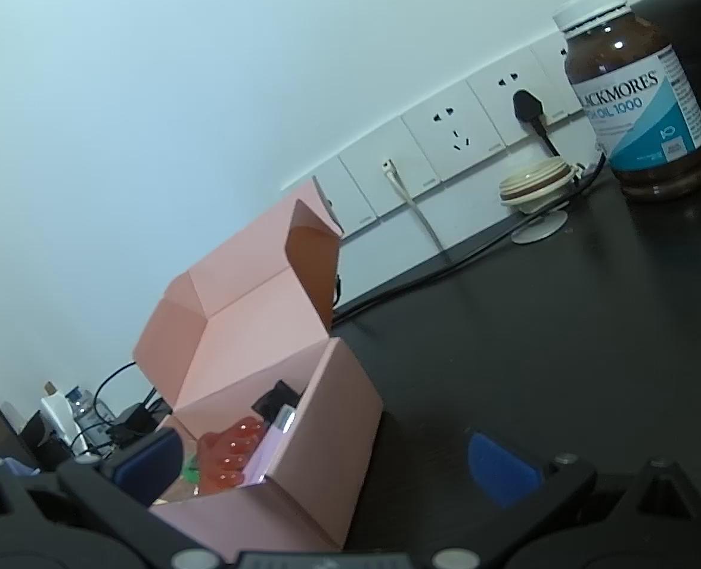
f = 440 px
Which object has the greater depth, the point at 519,109 or the box at 320,458?
point at 519,109
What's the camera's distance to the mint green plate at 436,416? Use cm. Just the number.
Not in frame.
How much distance separates the camera from the point at 208,156? Use cm. Just the number.
53.2
